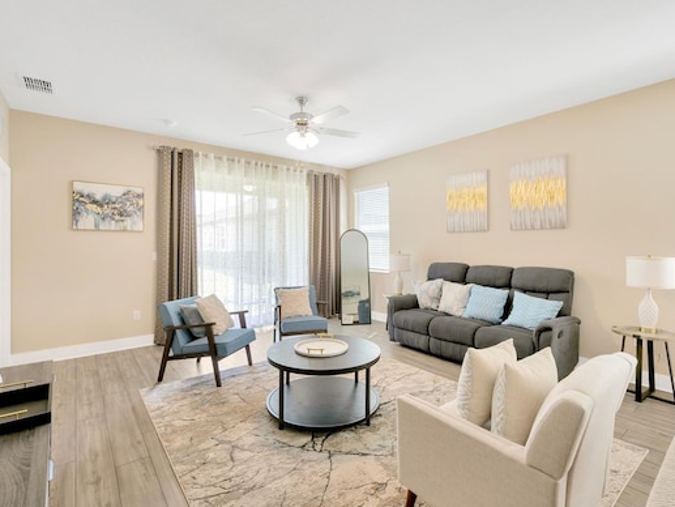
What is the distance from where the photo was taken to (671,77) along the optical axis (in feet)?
10.4

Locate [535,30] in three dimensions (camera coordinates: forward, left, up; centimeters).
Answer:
(249, -138, 155)

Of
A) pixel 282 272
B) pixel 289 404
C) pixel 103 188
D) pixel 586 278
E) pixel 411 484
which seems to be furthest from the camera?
pixel 282 272

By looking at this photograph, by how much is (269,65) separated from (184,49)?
0.64 meters

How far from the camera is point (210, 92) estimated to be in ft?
11.4

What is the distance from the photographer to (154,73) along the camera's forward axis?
10.3ft

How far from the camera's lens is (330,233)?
6.53m

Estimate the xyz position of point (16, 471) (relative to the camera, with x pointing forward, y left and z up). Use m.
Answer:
(1.29, 1.17, -0.79)

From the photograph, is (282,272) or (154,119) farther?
(282,272)

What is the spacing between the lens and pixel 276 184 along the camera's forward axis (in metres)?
5.87

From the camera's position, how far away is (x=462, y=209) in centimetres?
493

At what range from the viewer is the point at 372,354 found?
2.81 m

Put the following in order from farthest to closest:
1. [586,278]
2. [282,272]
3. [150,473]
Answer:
[282,272], [586,278], [150,473]

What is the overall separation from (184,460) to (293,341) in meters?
1.22

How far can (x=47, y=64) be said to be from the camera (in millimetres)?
2997

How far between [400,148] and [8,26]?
14.4 ft

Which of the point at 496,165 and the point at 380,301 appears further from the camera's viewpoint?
the point at 380,301

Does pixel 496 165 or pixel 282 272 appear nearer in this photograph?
pixel 496 165

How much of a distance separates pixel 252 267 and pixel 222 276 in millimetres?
492

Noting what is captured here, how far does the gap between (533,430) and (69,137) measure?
5.26 m

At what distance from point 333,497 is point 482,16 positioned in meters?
3.05

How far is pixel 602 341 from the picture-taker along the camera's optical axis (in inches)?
142

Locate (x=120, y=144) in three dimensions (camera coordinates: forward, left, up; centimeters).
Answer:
(456, 274, 138)
